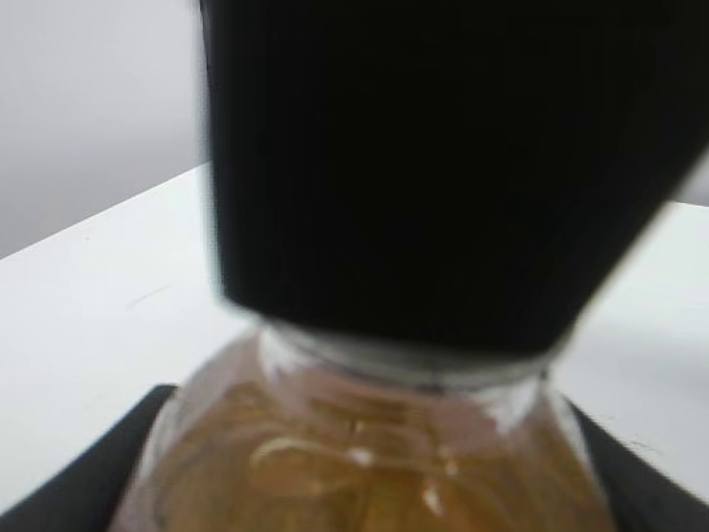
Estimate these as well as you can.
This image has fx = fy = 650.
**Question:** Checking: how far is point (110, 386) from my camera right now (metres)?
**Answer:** 0.348m.

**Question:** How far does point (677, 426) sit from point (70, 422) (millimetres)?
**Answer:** Close to 293mm.

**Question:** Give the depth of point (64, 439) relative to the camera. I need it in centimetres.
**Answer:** About 31.2cm from the camera.

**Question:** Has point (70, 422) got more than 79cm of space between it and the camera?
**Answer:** no

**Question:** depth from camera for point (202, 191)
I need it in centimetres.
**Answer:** Looks like 60.6cm.

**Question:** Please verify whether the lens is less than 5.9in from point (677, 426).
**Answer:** no

